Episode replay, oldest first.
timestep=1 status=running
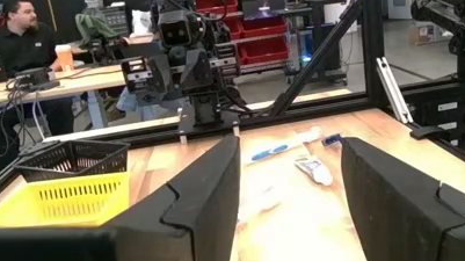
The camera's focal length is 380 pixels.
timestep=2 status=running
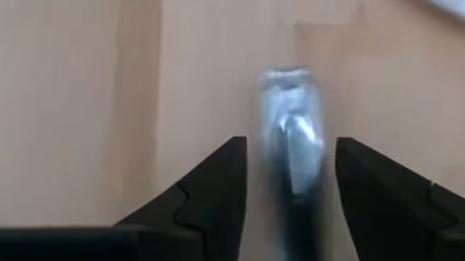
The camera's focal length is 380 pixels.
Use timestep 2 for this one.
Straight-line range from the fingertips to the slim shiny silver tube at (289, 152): 2 millimetres.
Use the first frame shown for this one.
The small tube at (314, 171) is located 438 millimetres from the end effector's fingertips.
